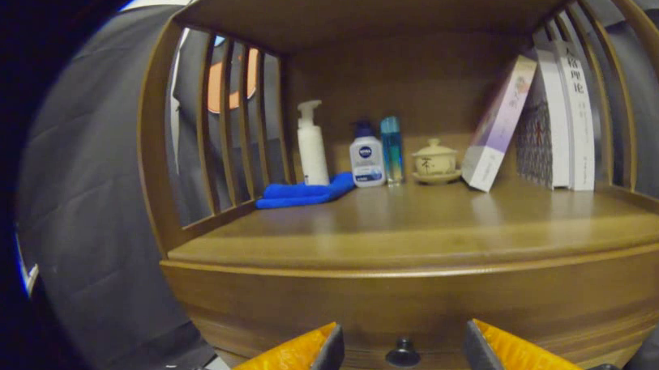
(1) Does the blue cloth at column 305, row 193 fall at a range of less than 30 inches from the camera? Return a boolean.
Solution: True
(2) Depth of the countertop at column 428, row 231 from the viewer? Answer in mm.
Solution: ~196 millimetres.
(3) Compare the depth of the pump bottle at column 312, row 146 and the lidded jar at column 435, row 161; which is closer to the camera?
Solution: The lidded jar.
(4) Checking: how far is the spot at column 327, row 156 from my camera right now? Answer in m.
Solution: ~0.549 metres.
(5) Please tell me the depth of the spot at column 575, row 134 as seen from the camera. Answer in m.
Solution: ~0.228 metres.
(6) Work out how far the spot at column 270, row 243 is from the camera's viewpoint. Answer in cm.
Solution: ~24.1 centimetres.
